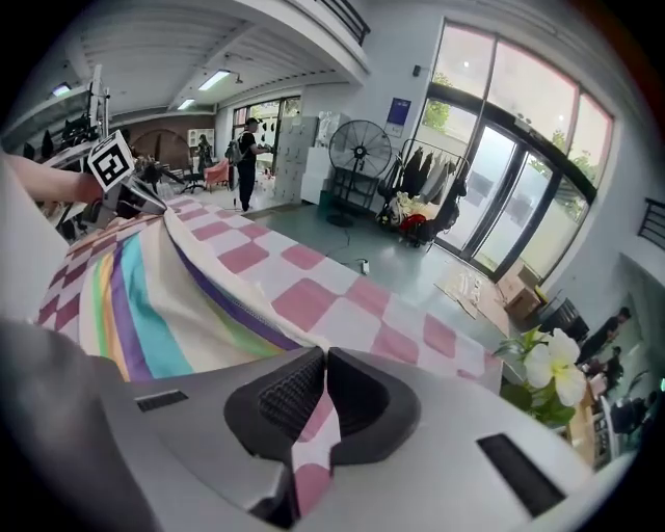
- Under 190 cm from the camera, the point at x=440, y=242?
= nope
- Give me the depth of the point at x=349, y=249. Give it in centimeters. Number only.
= 180.0
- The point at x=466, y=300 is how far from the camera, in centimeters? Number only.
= 155.0
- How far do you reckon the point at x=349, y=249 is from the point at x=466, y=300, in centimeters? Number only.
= 159.4
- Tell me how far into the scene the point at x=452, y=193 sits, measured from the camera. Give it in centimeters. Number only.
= 191.8
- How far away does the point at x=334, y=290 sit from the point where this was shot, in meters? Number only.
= 0.243
